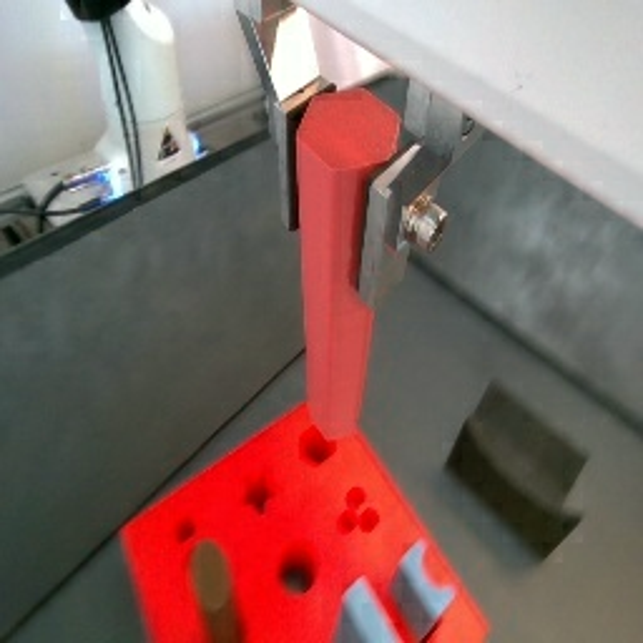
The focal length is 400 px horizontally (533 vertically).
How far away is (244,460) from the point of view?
394mm

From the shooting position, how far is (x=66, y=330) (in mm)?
373

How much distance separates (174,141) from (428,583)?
0.546 metres

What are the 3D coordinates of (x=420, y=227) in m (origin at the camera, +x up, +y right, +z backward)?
(0.020, 0.029, -0.108)

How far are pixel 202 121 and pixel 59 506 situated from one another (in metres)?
0.796

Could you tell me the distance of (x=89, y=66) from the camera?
77.8 cm

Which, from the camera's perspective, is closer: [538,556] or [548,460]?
[538,556]

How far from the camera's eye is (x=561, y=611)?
386 millimetres

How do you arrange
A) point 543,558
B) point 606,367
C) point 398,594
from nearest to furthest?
point 398,594
point 543,558
point 606,367

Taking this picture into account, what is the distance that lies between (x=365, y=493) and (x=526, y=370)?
0.314 m

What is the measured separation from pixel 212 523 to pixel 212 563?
121mm

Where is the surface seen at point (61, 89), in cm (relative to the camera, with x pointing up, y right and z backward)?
(34.5, -49.3, -76.0)

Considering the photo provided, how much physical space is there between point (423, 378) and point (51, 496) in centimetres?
43.3

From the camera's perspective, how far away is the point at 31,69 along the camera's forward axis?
0.714 meters

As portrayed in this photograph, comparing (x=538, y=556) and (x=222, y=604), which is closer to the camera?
(x=222, y=604)

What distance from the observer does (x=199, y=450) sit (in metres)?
0.450

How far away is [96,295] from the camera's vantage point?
390mm

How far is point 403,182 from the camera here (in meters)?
0.106

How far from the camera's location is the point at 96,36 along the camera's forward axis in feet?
1.629

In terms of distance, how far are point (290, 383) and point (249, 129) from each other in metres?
0.659

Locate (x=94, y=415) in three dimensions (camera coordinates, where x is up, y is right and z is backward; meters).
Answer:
(-0.067, -0.216, -0.384)

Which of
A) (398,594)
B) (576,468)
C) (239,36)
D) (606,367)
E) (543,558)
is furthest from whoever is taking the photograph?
(239,36)

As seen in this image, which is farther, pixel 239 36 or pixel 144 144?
pixel 239 36
